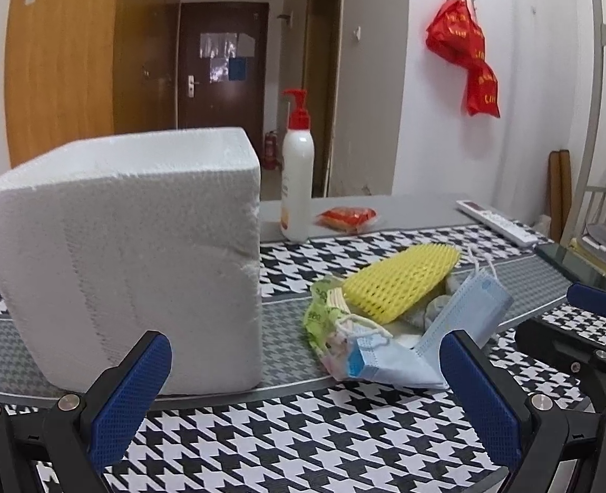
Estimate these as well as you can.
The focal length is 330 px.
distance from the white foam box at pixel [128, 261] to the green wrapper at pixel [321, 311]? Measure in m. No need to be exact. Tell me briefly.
roughly 0.16 meters

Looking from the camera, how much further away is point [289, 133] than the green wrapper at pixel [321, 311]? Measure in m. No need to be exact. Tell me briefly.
0.13 meters farther.

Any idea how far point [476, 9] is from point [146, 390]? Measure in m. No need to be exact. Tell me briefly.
roughly 1.90 meters

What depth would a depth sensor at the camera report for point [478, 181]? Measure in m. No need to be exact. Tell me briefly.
1.64 meters or so.

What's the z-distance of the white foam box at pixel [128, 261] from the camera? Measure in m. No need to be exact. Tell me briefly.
Looks like 0.15 meters.

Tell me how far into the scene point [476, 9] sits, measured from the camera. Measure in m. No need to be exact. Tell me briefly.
About 1.16 meters from the camera.

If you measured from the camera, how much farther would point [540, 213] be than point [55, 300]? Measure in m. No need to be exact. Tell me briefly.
1.80 meters.

